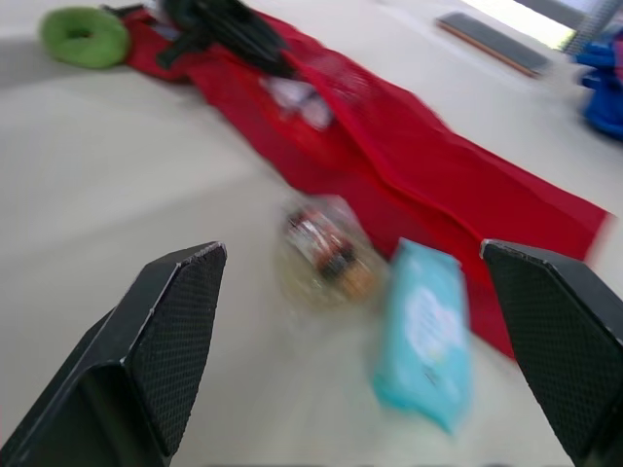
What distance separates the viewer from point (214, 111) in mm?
311

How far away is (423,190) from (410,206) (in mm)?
35

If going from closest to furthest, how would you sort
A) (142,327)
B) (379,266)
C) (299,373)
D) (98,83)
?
(142,327) → (299,373) → (379,266) → (98,83)

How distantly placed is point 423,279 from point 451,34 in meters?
0.45

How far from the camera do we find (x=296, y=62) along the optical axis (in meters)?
0.30

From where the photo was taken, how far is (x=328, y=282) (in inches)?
8.86

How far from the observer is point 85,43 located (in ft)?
1.00

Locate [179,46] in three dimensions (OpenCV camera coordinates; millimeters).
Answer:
(-103, -143, 285)

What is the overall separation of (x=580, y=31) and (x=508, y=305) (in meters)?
0.80

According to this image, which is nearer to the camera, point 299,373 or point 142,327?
point 142,327

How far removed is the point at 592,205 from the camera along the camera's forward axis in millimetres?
313

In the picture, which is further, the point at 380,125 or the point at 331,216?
the point at 380,125

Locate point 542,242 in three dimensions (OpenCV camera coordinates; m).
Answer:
(0.163, 0.006, 0.270)

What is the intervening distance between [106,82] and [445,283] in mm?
303

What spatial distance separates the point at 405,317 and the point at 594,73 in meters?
0.38

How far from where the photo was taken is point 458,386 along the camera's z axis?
7.24 inches

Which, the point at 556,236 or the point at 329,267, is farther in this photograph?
the point at 556,236

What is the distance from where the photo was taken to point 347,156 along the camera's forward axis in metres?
0.29

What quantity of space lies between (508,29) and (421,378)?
23.46 inches

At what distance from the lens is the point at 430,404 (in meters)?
0.18

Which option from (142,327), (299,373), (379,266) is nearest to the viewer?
(142,327)

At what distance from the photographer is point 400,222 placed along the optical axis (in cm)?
25.5

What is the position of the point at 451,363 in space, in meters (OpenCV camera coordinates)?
(0.068, 0.065, 0.188)
